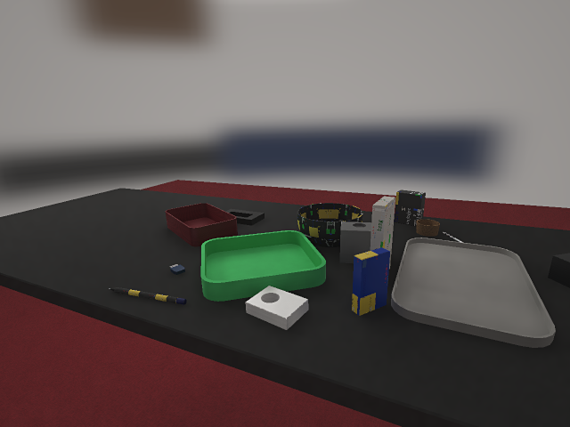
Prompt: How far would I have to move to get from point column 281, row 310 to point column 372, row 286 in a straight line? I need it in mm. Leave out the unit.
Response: 127

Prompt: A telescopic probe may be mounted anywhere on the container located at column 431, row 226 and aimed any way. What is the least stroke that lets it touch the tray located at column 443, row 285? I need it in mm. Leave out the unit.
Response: 47

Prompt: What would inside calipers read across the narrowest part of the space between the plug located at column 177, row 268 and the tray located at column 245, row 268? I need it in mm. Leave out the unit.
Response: 31

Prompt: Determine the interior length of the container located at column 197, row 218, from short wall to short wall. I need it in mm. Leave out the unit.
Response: 183

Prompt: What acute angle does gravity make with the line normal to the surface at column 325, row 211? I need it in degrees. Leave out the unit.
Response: 84

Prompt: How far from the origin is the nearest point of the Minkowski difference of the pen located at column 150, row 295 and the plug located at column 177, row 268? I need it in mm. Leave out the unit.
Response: 70

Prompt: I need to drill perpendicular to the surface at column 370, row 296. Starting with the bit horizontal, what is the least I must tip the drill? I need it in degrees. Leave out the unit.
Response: 0

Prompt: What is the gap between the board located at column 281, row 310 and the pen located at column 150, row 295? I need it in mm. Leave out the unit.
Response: 96

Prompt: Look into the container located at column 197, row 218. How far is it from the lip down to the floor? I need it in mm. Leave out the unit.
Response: 41

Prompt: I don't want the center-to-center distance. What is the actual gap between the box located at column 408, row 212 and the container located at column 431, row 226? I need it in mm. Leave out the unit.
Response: 16

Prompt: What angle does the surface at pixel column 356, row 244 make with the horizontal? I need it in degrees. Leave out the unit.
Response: 90

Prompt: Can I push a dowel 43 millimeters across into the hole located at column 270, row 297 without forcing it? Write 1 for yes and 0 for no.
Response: 0

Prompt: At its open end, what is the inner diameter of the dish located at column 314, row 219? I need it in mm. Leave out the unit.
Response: 137

